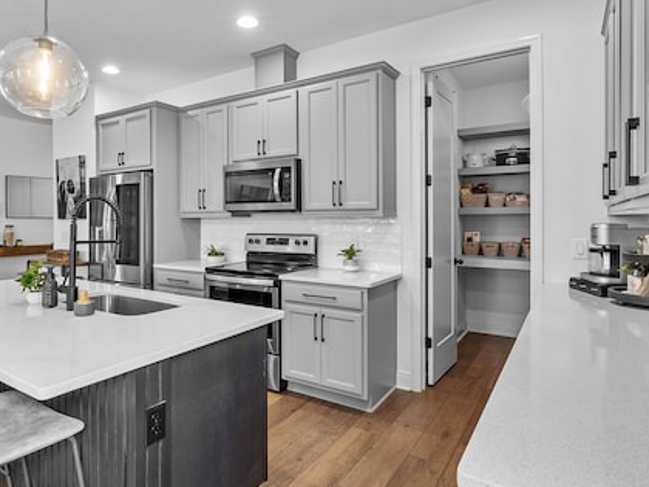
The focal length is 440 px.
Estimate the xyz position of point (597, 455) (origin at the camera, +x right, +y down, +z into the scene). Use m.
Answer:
(0.46, 0.36, 0.85)

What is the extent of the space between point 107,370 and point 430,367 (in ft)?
9.26

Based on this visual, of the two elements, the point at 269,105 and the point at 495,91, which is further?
the point at 495,91

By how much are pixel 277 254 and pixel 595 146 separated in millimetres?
2520

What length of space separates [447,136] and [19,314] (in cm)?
348

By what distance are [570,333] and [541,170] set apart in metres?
1.67

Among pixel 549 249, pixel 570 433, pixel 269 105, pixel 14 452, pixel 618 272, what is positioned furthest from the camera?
pixel 269 105

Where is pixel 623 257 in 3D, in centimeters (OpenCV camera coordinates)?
(143, 6, 233)

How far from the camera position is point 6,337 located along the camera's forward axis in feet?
5.00

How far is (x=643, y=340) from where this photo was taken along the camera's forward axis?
1596mm

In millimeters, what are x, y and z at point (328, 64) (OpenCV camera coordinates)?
(19, -1585, 3839)

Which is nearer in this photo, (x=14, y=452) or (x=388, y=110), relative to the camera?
(x=14, y=452)

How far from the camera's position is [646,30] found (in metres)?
1.33

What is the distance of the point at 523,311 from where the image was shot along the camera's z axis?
17.0 feet

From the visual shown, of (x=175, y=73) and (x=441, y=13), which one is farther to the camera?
(x=175, y=73)

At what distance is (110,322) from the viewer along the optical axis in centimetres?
177

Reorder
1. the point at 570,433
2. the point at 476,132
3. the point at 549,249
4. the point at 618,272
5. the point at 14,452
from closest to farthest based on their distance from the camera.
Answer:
the point at 570,433
the point at 14,452
the point at 618,272
the point at 549,249
the point at 476,132

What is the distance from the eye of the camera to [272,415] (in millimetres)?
3090

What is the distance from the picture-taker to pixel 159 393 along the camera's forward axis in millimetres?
1509

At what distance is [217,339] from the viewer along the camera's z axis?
5.44 feet

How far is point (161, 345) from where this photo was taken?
4.85ft

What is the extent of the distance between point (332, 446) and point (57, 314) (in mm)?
1732

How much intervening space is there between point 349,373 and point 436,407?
2.24ft
